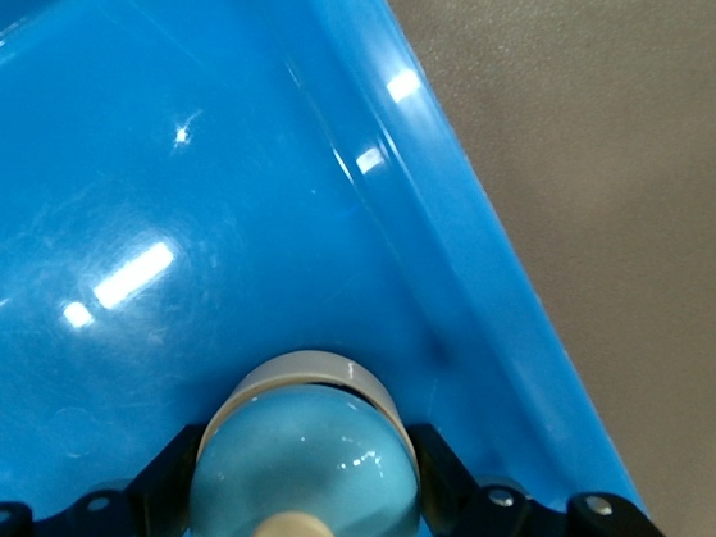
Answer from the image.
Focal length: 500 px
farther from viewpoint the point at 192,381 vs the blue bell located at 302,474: The point at 192,381.
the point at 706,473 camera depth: 6.1 inches.
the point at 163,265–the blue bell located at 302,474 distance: 2.8 inches.
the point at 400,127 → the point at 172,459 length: 4.0 inches.
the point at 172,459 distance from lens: 5.1 inches.
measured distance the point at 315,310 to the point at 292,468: 1.8 inches.
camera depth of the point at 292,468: 4.4 inches.
